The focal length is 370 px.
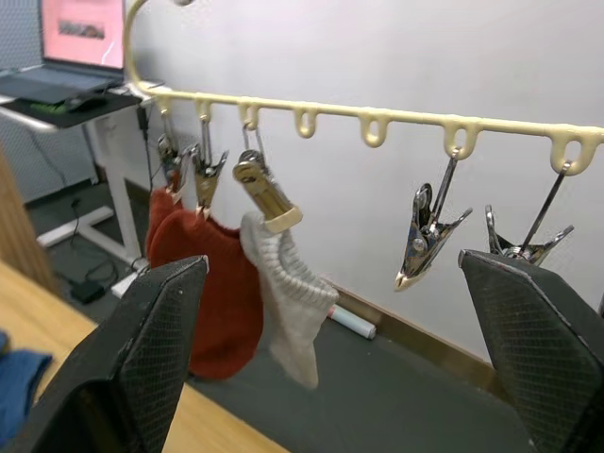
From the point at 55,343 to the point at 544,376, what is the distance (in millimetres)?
400

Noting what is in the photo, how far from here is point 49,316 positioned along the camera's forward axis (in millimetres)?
373

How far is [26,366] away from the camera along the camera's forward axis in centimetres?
31.5

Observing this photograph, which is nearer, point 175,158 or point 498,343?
point 498,343

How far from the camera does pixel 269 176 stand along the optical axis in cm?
21.7

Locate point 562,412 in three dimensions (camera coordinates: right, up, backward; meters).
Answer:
(0.045, -0.032, -0.065)

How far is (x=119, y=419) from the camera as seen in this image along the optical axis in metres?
0.061

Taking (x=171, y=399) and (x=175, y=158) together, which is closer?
(x=171, y=399)

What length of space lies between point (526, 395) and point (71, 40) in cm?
144.7

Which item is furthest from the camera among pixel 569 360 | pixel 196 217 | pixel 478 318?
pixel 196 217

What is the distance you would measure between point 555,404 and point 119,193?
121.2 cm

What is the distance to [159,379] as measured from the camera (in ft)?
0.232

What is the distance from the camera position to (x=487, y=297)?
9.0 centimetres

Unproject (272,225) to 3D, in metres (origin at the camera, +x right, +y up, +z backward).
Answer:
(-0.019, 0.002, -0.230)

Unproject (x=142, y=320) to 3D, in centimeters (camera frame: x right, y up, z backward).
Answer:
(-2.9, -1.7, -6.7)

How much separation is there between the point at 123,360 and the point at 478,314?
0.083m

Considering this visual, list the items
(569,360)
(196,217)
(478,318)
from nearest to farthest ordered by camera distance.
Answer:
(569,360) → (478,318) → (196,217)

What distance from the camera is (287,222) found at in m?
0.230

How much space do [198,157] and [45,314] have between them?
0.877ft

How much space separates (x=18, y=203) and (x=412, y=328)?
97.3 centimetres

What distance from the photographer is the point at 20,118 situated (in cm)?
87.1

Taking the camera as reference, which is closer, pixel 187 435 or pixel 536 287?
pixel 536 287

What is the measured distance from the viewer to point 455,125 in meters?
0.177
